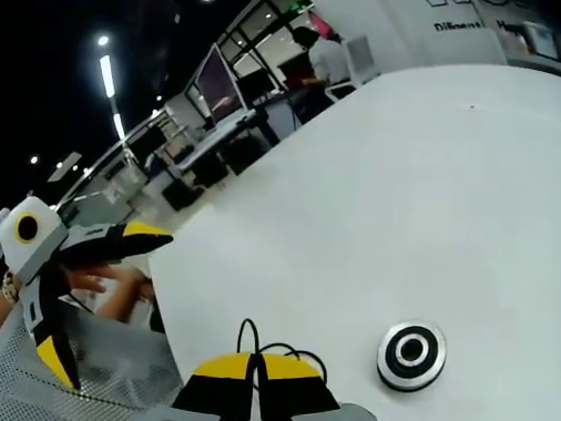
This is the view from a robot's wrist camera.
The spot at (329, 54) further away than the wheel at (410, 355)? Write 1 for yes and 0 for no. 1
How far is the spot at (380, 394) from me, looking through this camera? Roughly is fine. approximately 10cm
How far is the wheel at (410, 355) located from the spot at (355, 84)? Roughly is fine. approximately 187cm
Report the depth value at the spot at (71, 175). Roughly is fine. approximately 378cm
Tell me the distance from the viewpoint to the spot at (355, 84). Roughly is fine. approximately 156cm
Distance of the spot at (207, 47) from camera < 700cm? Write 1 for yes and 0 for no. 1
